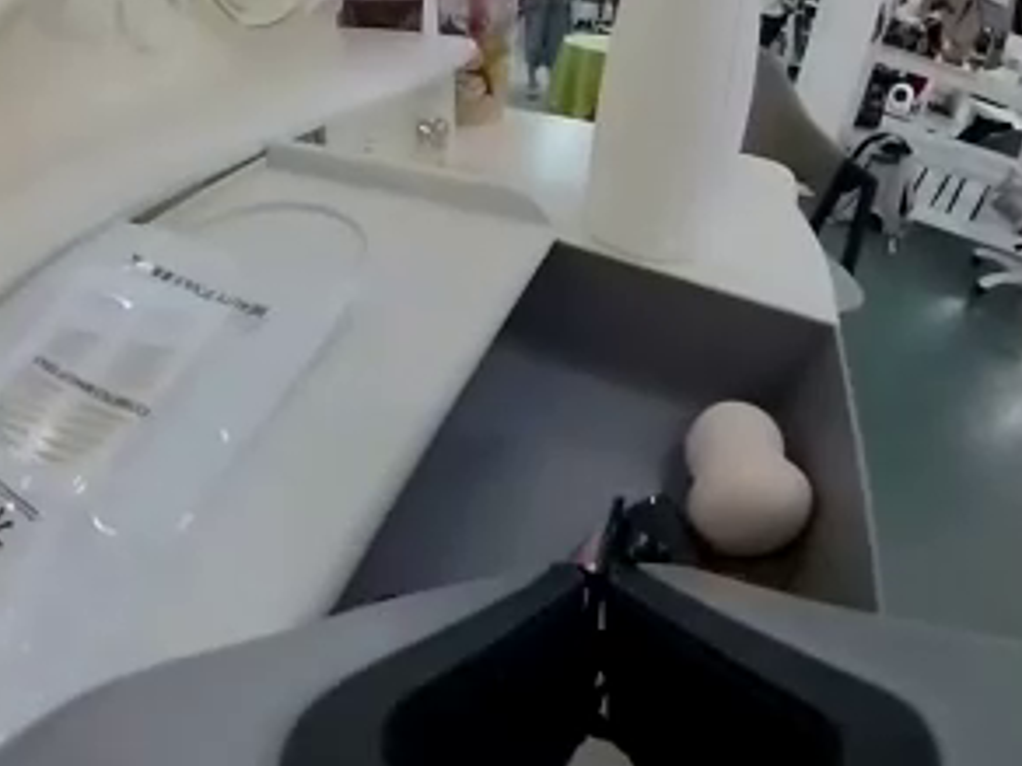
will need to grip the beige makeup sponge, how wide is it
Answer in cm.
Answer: 3.9 cm
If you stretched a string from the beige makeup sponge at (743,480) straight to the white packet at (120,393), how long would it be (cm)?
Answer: 17.9 cm
